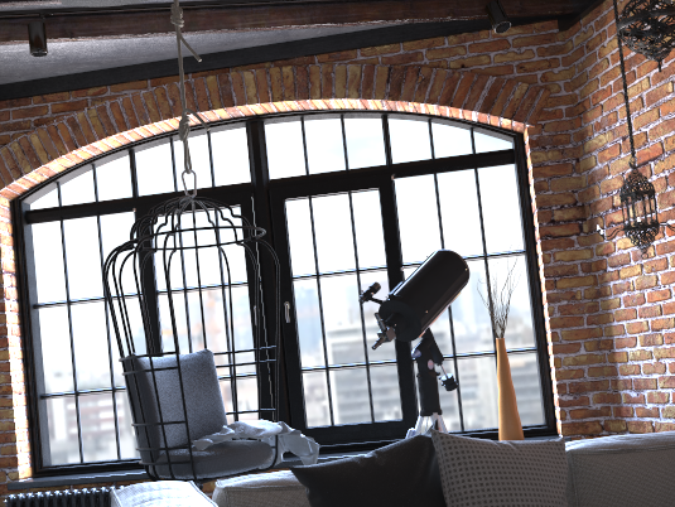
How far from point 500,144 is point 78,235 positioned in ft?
54.7

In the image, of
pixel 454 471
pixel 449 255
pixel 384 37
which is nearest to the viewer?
pixel 454 471

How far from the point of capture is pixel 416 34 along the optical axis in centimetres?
596

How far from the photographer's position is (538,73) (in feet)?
19.4

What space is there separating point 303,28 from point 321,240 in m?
38.7

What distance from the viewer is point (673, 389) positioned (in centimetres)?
511

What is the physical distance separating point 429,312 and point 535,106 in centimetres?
148

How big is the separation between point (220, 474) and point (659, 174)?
92.7 inches

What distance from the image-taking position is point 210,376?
4764 millimetres

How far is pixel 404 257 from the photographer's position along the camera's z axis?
144 feet

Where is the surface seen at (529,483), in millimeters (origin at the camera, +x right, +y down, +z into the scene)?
(532, 643, 3156)

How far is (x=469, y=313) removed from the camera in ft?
142

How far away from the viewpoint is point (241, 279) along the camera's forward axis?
43951 millimetres

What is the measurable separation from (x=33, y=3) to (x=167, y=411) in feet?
5.90

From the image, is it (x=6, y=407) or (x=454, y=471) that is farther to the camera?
(x=6, y=407)

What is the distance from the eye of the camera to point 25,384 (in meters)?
6.22

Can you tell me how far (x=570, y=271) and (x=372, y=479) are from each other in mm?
2952

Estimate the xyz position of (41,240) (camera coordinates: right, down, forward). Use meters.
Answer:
(-11.59, -0.54, 43.02)

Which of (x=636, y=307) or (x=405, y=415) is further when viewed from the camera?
(x=405, y=415)

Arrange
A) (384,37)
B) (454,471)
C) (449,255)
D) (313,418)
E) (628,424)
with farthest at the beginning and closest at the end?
1. (313,418)
2. (384,37)
3. (628,424)
4. (449,255)
5. (454,471)

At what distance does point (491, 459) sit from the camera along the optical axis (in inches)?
124

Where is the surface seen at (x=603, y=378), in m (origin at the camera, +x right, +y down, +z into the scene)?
(1.33, 0.63, 5.74)

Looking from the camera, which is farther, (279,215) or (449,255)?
(279,215)
